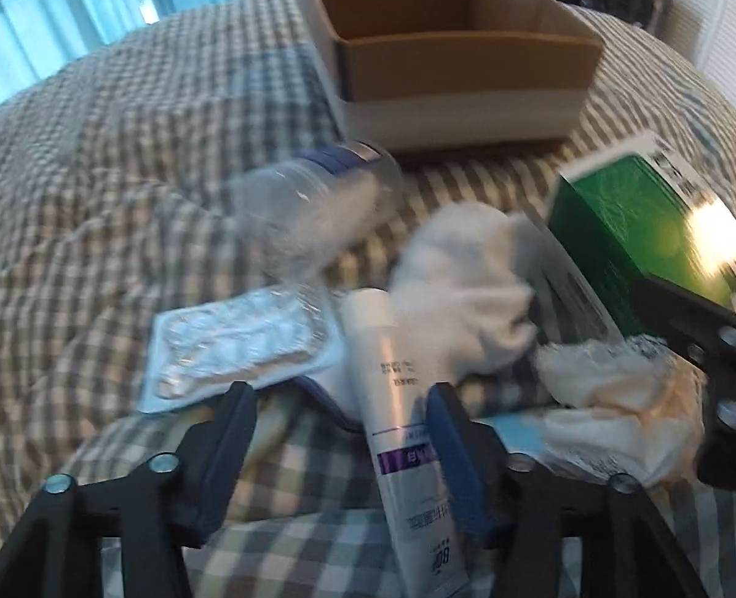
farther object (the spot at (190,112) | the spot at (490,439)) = The spot at (190,112).
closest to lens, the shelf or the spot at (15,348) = Not in the image.
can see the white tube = True.
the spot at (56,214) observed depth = 9.5 in.
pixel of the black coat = Not visible.
